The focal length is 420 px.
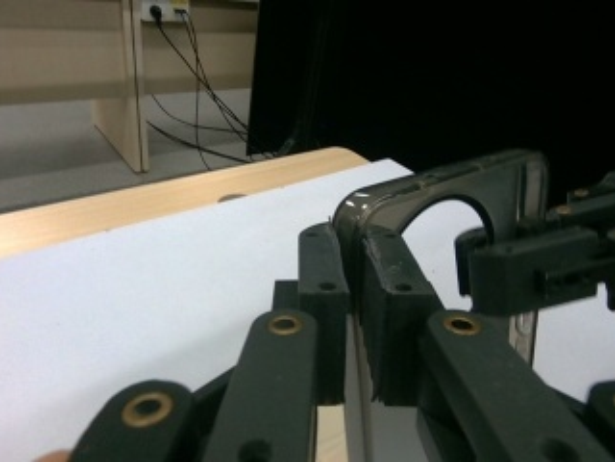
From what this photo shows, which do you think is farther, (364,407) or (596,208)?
(596,208)

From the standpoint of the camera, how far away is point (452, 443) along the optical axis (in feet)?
0.209

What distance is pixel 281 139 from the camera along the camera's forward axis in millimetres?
1604

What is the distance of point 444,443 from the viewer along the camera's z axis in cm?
6.4

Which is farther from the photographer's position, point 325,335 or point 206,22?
point 206,22

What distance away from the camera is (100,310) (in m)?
0.307

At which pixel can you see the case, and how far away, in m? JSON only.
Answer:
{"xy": [444, 193], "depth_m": 0.122}

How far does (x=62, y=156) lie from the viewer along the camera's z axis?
176.2cm

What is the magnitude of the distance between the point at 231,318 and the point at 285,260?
3.46 inches

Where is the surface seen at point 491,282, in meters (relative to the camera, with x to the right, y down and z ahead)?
(0.058, 0.016, 0.130)

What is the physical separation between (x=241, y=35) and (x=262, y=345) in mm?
1806

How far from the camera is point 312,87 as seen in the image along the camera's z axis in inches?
56.02

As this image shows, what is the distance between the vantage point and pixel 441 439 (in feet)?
0.213

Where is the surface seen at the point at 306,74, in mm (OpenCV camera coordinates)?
(-3, -539, 1428)

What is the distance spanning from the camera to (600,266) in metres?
0.125

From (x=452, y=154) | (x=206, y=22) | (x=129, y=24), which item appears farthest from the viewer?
(x=206, y=22)

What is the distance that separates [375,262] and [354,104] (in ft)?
4.528

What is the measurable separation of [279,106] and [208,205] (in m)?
1.112
